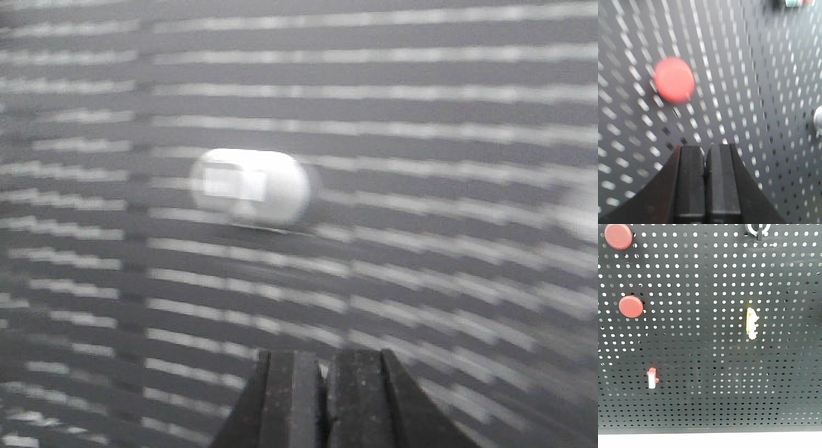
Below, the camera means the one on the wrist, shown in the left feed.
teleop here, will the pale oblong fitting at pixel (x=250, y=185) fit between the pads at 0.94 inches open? no
